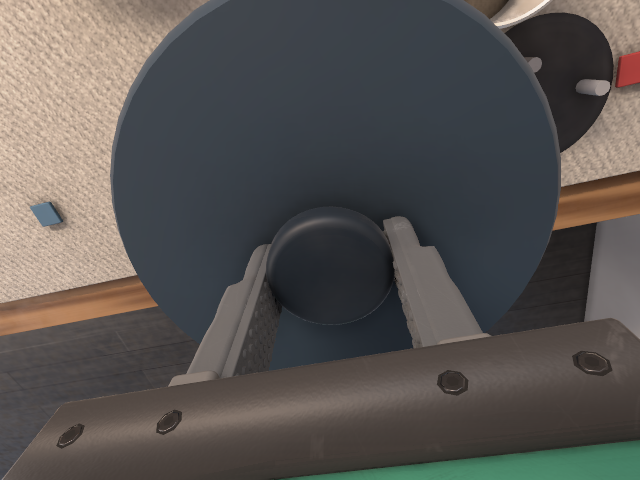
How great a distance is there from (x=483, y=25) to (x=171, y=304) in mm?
174

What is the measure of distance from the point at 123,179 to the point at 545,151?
0.17m

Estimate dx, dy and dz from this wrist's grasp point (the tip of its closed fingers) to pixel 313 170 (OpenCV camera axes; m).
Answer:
(-0.008, -0.032, -0.017)

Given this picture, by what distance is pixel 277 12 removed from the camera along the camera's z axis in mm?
112

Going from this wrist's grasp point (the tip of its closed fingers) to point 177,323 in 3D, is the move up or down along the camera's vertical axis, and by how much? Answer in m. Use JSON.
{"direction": "down", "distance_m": 0.038}

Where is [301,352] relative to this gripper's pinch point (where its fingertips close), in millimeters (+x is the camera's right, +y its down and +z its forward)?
(-16, 56, 30)

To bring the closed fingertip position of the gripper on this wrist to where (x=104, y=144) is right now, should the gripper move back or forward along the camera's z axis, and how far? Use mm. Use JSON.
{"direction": "forward", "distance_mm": 335}

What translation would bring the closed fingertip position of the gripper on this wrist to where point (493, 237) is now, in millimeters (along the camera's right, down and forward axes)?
(69, -6, -5)

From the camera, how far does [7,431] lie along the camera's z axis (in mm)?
2133

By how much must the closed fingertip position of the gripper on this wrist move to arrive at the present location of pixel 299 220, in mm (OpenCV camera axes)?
(-13, -11, -35)

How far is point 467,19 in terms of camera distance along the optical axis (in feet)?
0.36

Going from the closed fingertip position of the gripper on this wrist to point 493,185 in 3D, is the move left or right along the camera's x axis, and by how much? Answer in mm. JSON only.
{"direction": "right", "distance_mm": 64}

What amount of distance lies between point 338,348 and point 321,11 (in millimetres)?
149

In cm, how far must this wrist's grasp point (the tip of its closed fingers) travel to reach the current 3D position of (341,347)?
5.9

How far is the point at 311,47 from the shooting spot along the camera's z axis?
116 mm

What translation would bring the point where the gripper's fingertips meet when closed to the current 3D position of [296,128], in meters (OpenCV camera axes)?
(-0.015, -0.047, -0.024)

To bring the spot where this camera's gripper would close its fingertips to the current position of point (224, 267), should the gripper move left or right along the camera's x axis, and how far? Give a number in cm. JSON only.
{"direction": "left", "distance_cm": 5.0}

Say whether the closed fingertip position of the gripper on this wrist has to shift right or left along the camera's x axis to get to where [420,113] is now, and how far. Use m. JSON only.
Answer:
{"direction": "right", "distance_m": 0.031}

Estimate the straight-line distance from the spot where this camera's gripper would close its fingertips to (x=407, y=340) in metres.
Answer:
0.07

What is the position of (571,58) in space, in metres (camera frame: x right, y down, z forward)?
(0.302, -0.218, 0.409)
